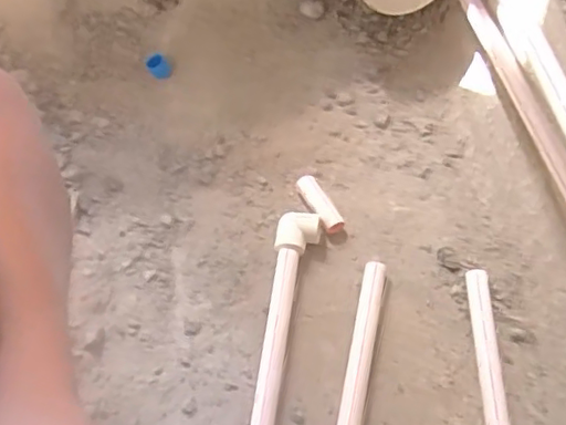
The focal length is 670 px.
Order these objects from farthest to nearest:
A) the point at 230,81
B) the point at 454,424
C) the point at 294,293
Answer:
the point at 230,81 → the point at 294,293 → the point at 454,424

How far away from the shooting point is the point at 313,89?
77.1 cm

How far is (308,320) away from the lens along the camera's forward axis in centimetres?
63.4

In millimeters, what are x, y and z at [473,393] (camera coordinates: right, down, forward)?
(169, 160, 592)

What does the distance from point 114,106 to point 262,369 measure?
371mm

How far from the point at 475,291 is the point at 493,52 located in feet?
0.841

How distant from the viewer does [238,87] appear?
30.91 inches

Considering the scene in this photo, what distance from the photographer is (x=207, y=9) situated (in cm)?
81.7

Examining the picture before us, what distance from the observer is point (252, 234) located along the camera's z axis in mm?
680

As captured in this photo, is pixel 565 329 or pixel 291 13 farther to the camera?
pixel 291 13

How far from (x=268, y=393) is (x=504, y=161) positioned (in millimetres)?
337

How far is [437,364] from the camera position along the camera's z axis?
60.7 cm

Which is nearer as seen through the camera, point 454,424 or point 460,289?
point 454,424

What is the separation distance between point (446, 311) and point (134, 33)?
50.3 cm

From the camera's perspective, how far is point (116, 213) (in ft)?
2.313

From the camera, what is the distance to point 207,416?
1.940 ft

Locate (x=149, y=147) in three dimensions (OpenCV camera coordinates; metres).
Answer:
(-0.150, -0.073, 0.750)

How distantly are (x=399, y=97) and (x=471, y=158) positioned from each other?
0.115 metres

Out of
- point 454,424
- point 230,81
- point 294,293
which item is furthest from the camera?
point 230,81

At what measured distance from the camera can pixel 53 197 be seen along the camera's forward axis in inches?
12.41

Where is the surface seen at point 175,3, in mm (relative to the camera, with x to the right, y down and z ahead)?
(-138, -267, 855)

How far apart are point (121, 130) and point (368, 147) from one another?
0.282 meters

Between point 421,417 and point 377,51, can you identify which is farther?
point 377,51
